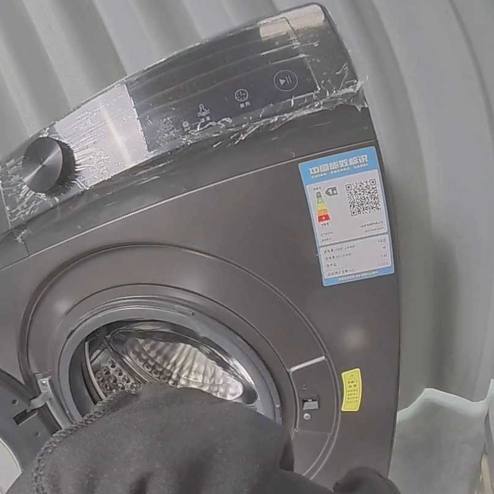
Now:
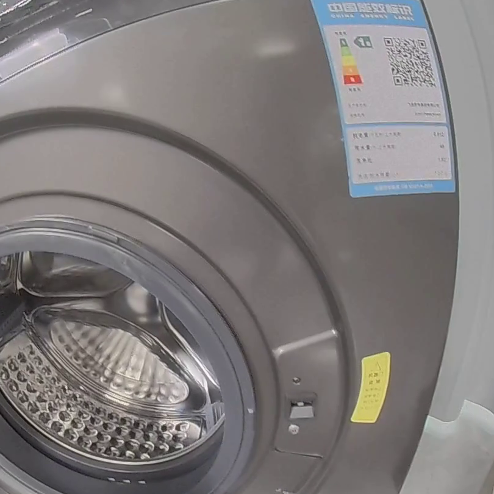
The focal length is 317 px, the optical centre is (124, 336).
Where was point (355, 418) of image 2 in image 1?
[344, 408]
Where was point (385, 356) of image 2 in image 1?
[356, 371]
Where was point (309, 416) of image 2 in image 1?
[316, 407]
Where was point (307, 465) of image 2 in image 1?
[319, 440]
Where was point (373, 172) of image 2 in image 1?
[337, 270]
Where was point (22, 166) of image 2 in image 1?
[126, 268]
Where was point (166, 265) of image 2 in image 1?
[216, 323]
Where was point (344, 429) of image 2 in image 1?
[338, 415]
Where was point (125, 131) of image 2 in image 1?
[190, 253]
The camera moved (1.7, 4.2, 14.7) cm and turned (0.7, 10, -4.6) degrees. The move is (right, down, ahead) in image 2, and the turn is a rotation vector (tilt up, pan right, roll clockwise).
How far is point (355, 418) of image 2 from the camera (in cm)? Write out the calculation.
In image 1: (344, 408)
Lens distortion: too large to triangulate
Estimated depth ≈ 18.8 cm
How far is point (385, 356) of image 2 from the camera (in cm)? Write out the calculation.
In image 1: (356, 371)
Lens distortion: too large to triangulate
Estimated depth ≈ 16.4 cm
